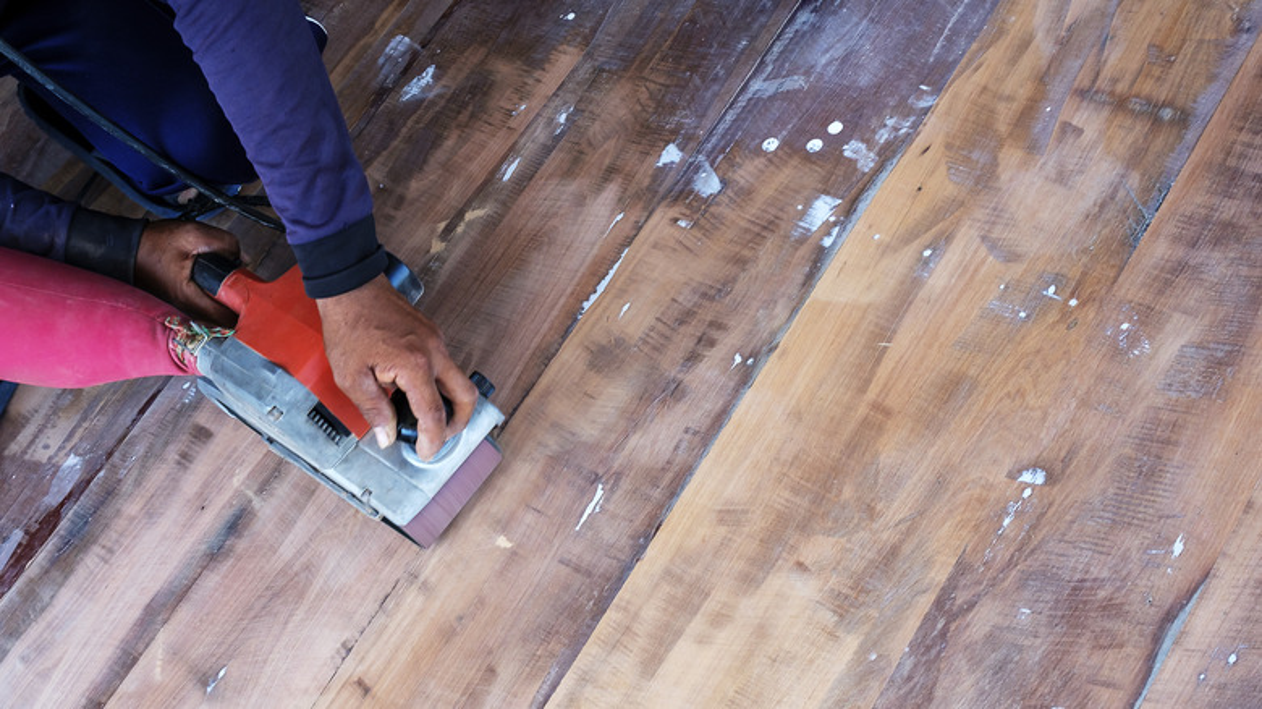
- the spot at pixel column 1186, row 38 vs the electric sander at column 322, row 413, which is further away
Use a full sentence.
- Of the spot at pixel column 1186, row 38 and the electric sander at column 322, row 413, the more remote from the camera is the spot at pixel column 1186, row 38.
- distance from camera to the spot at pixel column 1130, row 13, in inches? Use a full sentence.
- Looking through the camera, the spot at pixel column 1130, row 13 is about 43.6 inches away.
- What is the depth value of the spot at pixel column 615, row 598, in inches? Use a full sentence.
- The z-distance from the camera to the spot at pixel column 615, row 598 is 39.4 inches.
